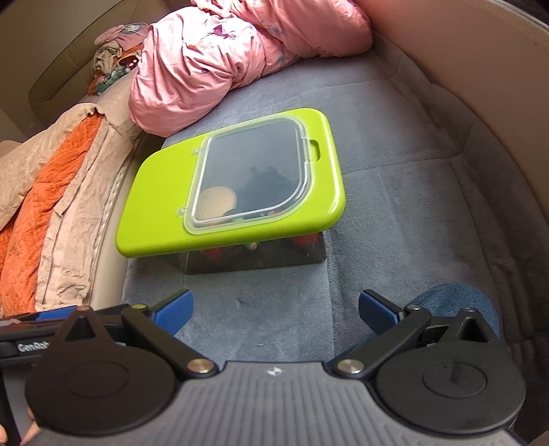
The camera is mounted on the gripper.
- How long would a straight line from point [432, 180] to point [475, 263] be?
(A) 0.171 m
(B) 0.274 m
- A
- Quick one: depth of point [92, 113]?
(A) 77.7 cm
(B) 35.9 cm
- A
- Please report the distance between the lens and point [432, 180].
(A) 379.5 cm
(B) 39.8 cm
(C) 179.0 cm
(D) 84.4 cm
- B
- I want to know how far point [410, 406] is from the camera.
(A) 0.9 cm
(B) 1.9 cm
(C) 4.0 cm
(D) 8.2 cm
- C
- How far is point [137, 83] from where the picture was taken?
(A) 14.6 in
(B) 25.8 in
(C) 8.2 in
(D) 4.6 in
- B
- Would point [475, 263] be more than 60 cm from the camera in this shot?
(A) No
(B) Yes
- A
